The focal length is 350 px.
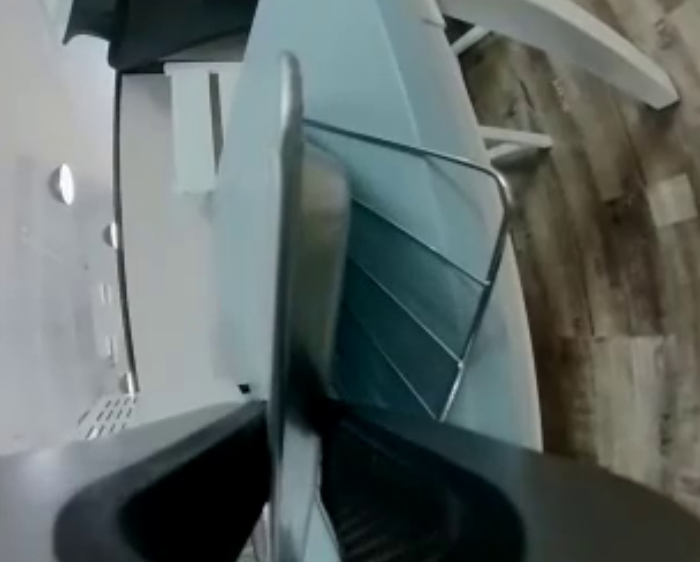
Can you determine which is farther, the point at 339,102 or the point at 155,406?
the point at 155,406

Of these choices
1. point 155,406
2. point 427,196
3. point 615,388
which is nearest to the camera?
point 427,196

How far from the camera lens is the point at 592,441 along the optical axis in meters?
0.788

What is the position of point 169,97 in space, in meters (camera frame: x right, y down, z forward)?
(-0.513, -0.523, 0.832)

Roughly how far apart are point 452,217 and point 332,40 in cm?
11.2

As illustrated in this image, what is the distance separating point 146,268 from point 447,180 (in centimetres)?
85.3

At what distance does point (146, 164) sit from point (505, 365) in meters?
0.958

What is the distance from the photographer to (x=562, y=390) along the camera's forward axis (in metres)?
0.865

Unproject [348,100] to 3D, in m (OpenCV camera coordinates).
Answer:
(0.001, -0.083, 0.148)

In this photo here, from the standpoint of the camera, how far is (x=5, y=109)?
8.944 ft

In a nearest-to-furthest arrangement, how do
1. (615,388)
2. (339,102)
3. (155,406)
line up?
(339,102) → (155,406) → (615,388)

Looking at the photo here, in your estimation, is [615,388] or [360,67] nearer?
[360,67]

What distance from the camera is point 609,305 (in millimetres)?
733

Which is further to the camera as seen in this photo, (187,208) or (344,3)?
(187,208)

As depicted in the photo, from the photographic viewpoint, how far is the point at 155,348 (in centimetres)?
77.8

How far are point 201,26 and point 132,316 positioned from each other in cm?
77.9

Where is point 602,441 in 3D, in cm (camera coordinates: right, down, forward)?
(63.4, 40.8, 76.6)

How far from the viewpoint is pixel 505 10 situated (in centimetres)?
24.3

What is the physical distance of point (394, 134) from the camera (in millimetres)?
132

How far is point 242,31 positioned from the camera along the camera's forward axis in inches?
29.33

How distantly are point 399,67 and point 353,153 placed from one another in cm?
4.1

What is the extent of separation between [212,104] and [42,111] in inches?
171.52

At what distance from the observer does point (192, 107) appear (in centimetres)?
76.0
